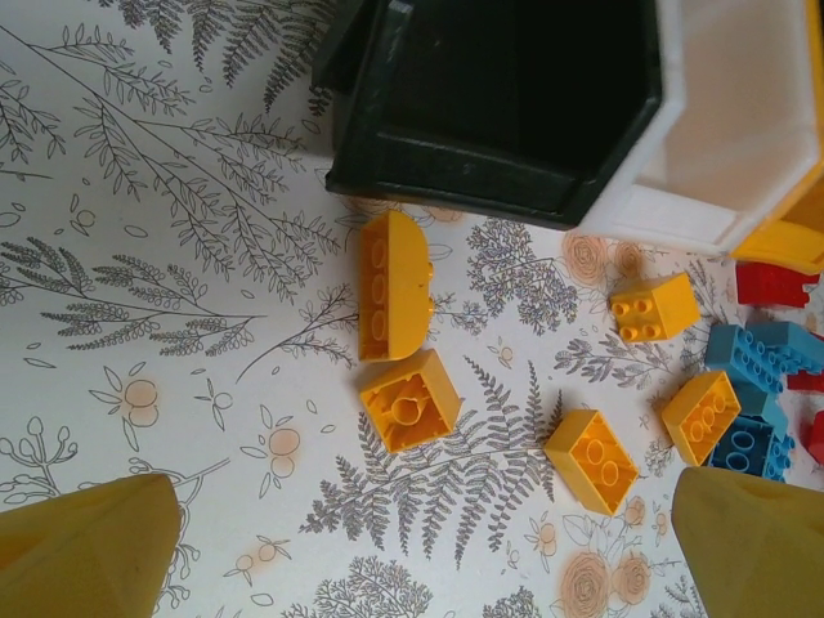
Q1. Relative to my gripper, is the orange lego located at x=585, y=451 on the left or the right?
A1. right

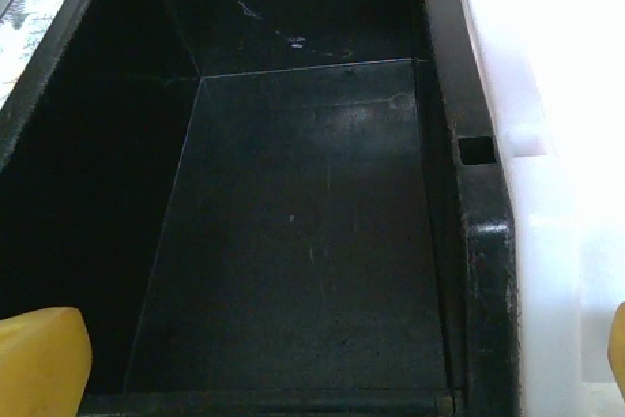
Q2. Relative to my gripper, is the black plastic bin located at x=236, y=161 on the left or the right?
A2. left

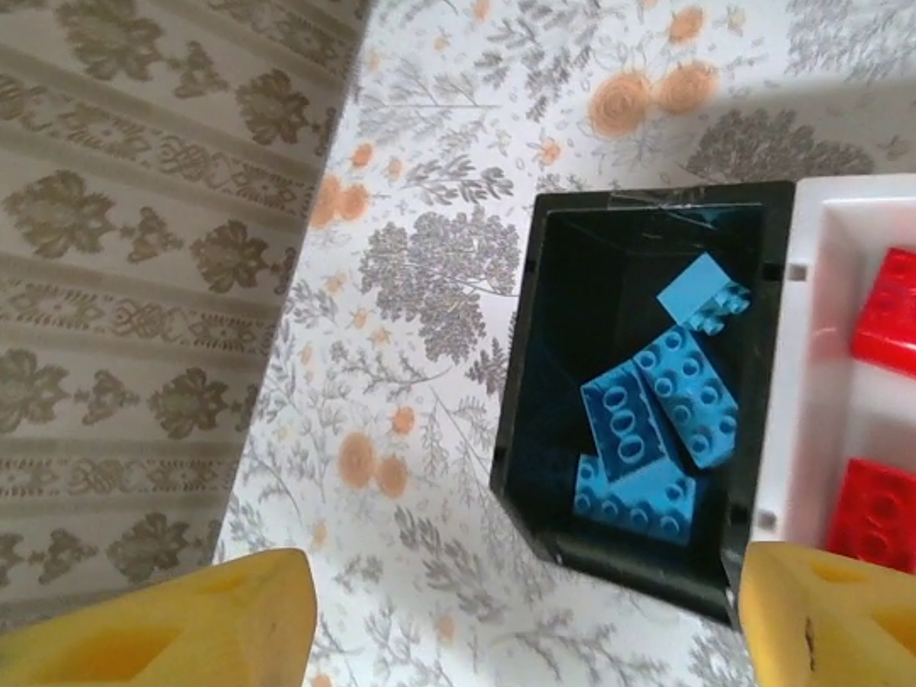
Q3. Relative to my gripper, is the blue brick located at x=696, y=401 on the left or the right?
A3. right

